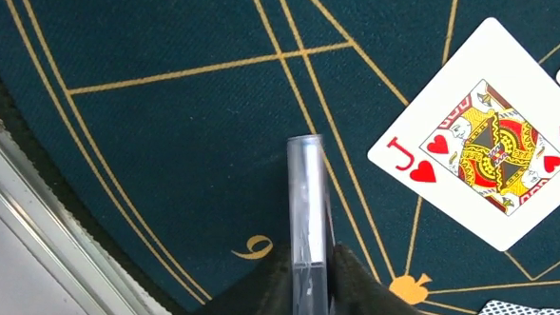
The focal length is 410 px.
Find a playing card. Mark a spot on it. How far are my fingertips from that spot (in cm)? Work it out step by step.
Where the fingertips would meet: pixel (311, 250), depth ≈ 14.9 cm
Playing card: pixel (492, 147), depth ≈ 16.0 cm
Forward = object depth − fingertip depth = 16.0 − 14.9 = 1.1 cm
Right of the fingertips ≈ 7.0 cm
Down from the fingertips ≈ -3.9 cm
Distance = √(forward² + right² + down²) = √(1.1² + 7.0² + (-3.9)²) = 8.1 cm
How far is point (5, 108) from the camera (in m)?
0.134
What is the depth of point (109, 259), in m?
0.199
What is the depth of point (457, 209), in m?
0.174
